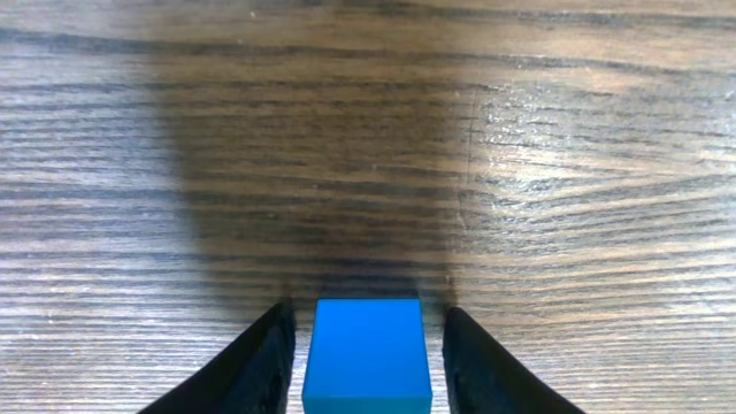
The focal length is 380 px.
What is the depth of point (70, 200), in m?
0.081
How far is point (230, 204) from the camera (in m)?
0.081
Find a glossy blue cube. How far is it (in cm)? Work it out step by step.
Location: (366, 378)
Endpoints: (309, 356), (426, 356)
Apparent span = 426 - 309 = 117 px
Real span ≈ 2.4 cm
Distance = focal length × real span / apparent span = 380 × 2.4 / 117 = 7.8 cm
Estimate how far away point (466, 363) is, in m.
0.075
